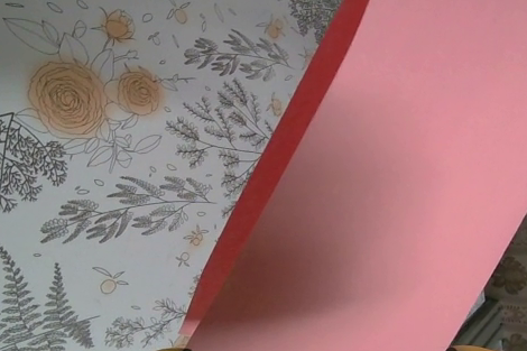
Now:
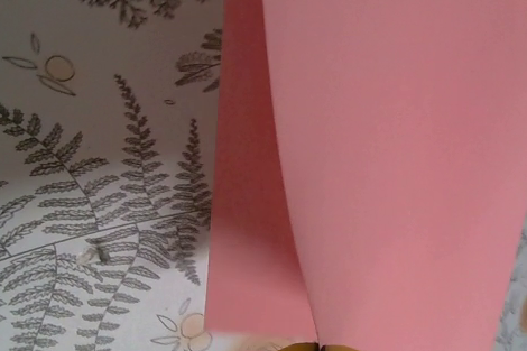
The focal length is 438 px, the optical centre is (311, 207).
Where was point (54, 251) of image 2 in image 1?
out of view
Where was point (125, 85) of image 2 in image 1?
[2, 250]
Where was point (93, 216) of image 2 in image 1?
out of view
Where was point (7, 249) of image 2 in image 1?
out of view
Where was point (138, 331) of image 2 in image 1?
out of view
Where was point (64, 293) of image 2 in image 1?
out of view
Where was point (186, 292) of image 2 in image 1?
out of view
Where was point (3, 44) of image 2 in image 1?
out of view
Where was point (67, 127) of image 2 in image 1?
out of view
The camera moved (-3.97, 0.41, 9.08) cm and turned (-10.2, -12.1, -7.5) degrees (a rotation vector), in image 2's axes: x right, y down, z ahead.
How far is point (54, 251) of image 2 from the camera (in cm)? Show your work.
Match in image 1: out of view, so can't triangulate
Estimated depth: about 13.5 cm
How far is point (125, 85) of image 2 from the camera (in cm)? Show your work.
Match in image 1: (2, 250)
Lens distortion: small
Without the rotation = (2, 250) rotated by (10.2, 12.1, 7.5) degrees = (125, 141)
Shift in y = 141 - 85 = 56 px
Pixels from centre = 141 - 207 = -66 px
Depth = (focal length * move down - pixels from centre * move ahead) / shift = (438 * 0.41 - (-66) * 9.08) / 56 = (179.58 - (-599.28)) / 56 = 778.86 / 56 = 13.9 cm
